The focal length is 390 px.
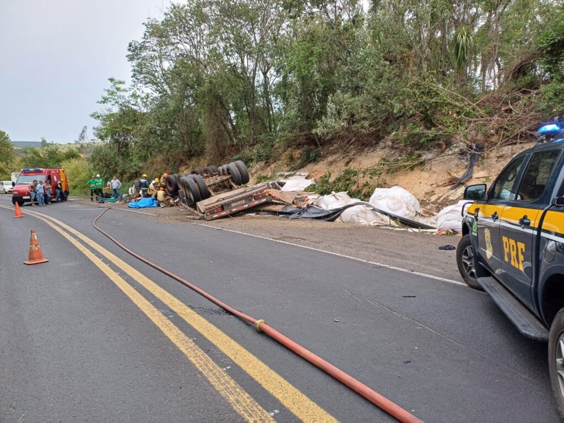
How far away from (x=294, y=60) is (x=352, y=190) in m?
6.77

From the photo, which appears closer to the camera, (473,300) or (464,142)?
(473,300)

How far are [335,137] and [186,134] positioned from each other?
15219 mm

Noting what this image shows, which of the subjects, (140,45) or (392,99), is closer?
(392,99)

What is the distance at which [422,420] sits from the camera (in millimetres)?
2465

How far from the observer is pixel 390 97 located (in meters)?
15.6

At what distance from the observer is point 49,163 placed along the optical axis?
200ft

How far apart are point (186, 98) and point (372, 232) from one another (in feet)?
73.7

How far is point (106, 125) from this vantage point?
116 ft

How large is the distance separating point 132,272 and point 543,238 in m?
5.62

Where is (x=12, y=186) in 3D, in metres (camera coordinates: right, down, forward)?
(-17.26, -1.61, 24.95)

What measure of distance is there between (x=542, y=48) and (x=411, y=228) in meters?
7.78

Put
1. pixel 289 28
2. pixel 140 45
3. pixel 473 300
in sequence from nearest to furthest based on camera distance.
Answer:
pixel 473 300 < pixel 289 28 < pixel 140 45

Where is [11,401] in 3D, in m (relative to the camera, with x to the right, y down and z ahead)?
(-1.96, 1.37, 2.82)

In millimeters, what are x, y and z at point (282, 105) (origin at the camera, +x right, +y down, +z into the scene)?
(17, -6691, 24547)

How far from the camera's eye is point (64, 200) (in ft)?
93.5

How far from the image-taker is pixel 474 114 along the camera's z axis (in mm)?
13125

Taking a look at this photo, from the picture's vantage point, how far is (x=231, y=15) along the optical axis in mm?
23734

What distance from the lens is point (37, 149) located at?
226 ft

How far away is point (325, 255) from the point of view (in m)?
7.49

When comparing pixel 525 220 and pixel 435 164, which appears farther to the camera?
pixel 435 164

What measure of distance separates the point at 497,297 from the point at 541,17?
600 inches

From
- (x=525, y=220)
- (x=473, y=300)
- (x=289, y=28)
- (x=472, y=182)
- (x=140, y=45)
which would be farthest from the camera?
(x=140, y=45)
